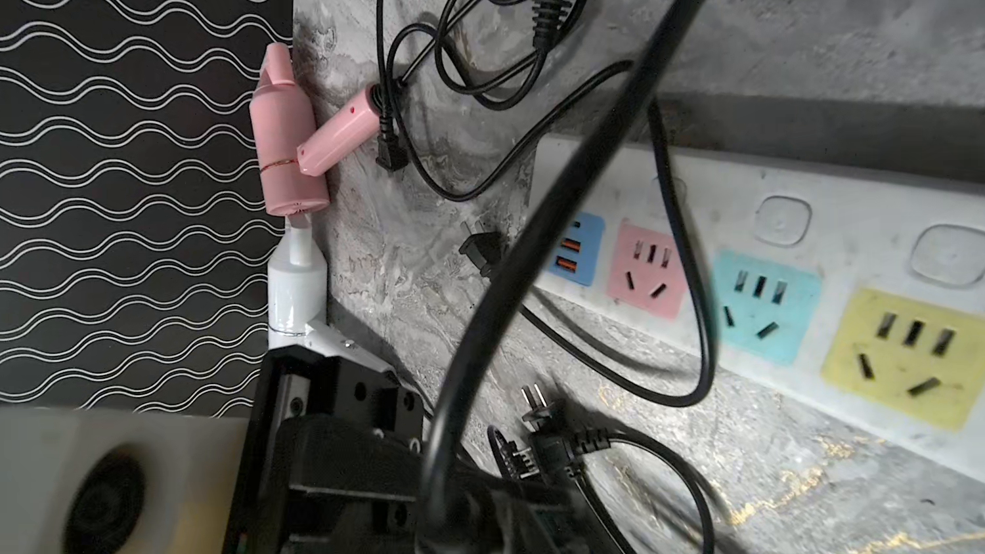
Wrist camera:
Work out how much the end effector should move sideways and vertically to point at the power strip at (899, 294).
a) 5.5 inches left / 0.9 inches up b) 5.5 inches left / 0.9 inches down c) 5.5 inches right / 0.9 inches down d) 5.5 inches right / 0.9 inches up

d)

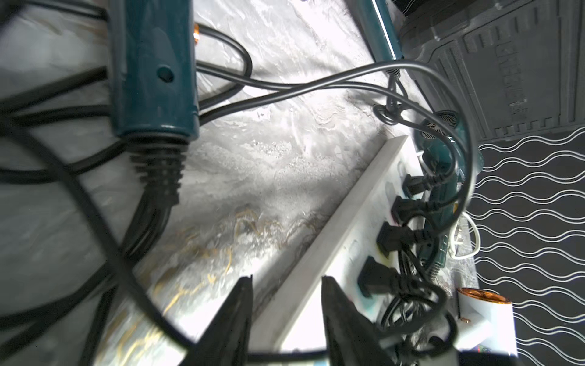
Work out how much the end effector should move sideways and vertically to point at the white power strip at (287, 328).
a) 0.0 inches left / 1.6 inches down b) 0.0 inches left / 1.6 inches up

a)

